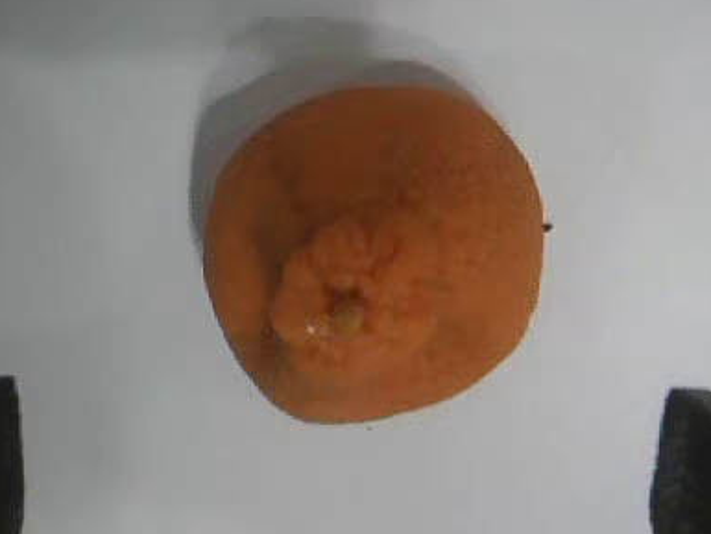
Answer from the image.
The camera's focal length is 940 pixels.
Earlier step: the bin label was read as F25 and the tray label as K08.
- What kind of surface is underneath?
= A plain, whitish surface
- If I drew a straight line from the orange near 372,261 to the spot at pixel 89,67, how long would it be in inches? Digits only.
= 4
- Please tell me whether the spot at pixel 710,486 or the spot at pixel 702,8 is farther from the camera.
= spot at pixel 702,8
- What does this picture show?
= A single round orange fruit with a bumpy, raised stem end, seen from above, with dark gripper fingers at the lower edges.
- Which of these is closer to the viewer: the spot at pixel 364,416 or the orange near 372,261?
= orange near 372,261
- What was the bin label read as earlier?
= F25
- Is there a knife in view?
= No
